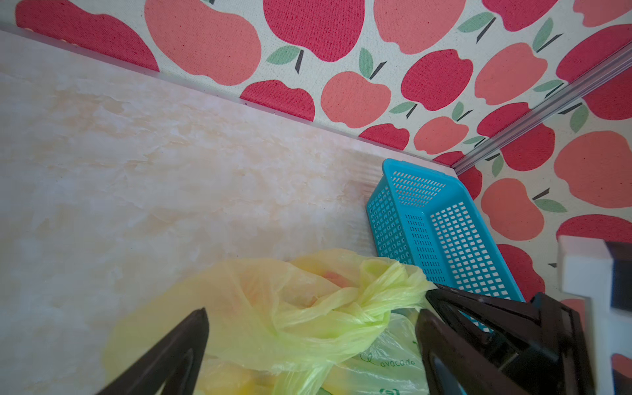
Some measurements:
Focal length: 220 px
(1) Please check if the fingers are aligned to the plastic bag at column 295, row 316 within 5 cm.
a. No
b. Yes
Solution: a.
(2) find the forward offset of the plastic bag at column 295, row 316 from the fingertips along the gripper's axis
a. 3.3 cm
b. 5.4 cm
Solution: b.
